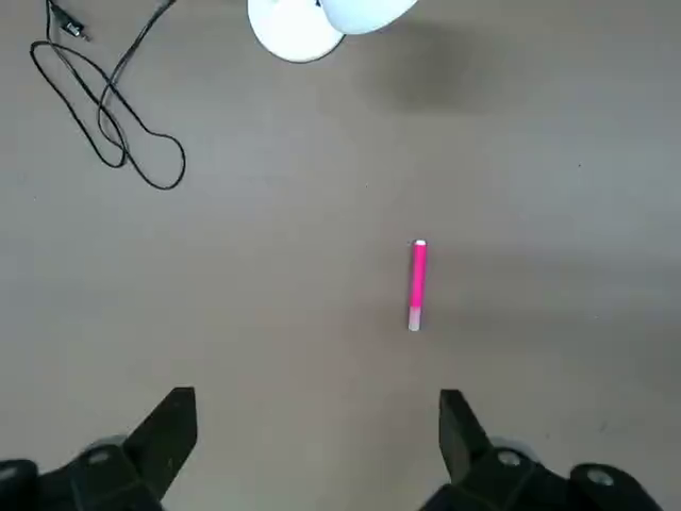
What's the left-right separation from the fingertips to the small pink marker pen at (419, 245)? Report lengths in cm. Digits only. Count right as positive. +11.0
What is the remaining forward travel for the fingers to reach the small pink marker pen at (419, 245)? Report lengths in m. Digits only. 0.435
